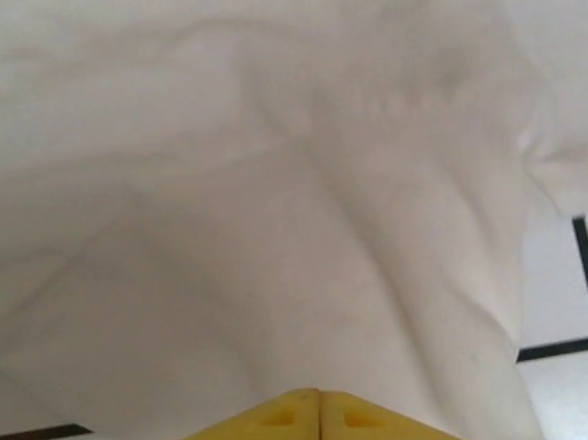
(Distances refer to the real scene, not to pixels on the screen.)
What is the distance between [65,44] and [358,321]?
0.13 meters

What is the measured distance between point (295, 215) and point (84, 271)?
0.233ft

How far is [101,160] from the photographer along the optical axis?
0.18 meters

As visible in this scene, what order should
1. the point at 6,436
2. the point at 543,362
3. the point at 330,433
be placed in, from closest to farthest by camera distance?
the point at 330,433 → the point at 543,362 → the point at 6,436

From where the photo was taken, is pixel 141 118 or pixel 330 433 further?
pixel 141 118

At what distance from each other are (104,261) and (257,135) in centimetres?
6.4

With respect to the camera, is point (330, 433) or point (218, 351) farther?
point (218, 351)

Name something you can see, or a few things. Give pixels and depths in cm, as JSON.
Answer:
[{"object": "shirt", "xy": [212, 160], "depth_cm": 17.8}]

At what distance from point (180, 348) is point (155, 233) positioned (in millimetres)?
37

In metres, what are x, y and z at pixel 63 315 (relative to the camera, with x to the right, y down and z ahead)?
(-0.074, 0.031, 0.181)

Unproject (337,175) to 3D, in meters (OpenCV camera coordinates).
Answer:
(0.014, -0.014, 0.172)

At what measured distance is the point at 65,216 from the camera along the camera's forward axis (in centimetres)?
18.3

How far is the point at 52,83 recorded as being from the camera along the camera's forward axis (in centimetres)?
18.6

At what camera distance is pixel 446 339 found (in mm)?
162

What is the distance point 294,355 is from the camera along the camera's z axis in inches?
6.66

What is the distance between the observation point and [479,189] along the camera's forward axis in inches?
6.47

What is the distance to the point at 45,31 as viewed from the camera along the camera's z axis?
0.19 meters

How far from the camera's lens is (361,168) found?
0.560 feet
